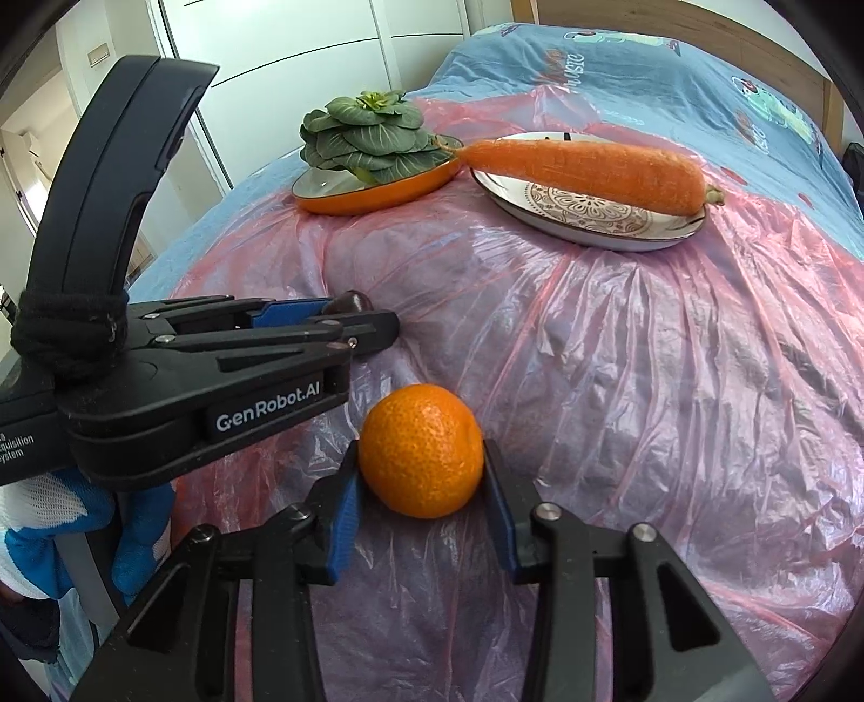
**If someone wrongly assumed the orange mandarin at column 422, row 450 and the dark fruit at column 350, row 300 were equally far from the camera, would they underestimate or overestimate how big the orange mandarin at column 422, row 450 is compared with the dark fruit at column 350, row 300?
[A] underestimate [B] overestimate**
B

**If you cropped rows off the bottom of the photo one at a time, which of the dark fruit at column 350, row 300 or the orange mandarin at column 422, row 450 would disappear first?
[A] the dark fruit [B] the orange mandarin**
B

**Making a collage where they overlap and the real depth order is kept, which of the dark fruit at column 350, row 300 or the orange mandarin at column 422, row 450 goes in front?
[A] the orange mandarin [B] the dark fruit**
A

